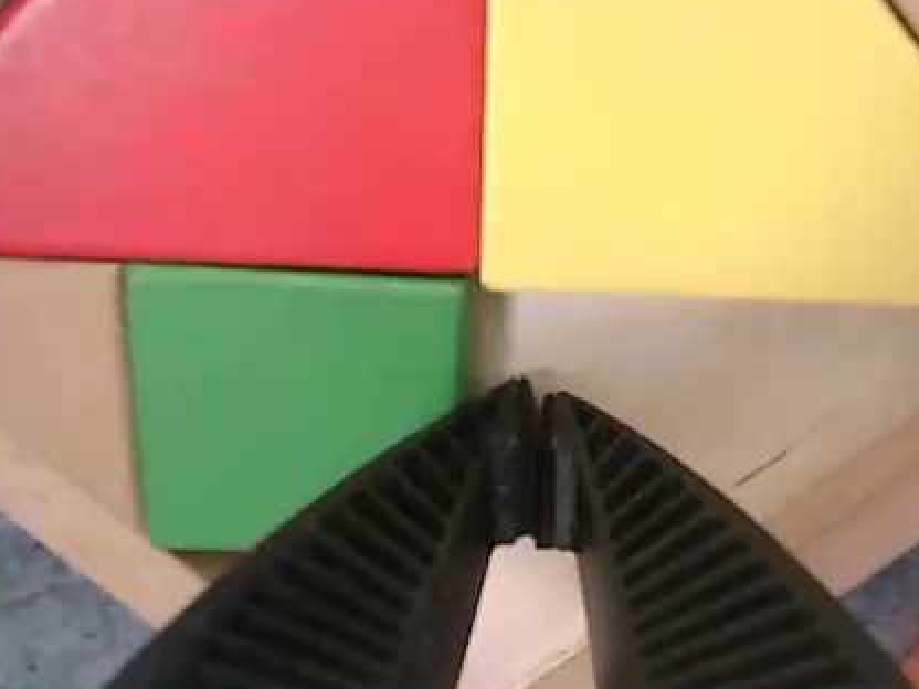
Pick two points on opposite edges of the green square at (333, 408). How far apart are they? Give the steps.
Actual span ~ 3.5 cm
Edge pixels: (131, 408), (451, 408)
Span in pixels = 451 - 131 = 320 px
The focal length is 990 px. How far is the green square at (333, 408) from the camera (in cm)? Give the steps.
Depth = focal length * actual span / span in pixels = 990 * 3.5 / 320 = 10.8 cm
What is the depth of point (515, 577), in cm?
13.0
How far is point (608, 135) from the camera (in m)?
0.10
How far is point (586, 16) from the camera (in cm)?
9.8
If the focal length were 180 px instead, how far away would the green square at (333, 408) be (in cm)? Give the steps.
Depth = focal length * actual span / span in pixels = 180 * 3.5 / 320 = 2.0 cm
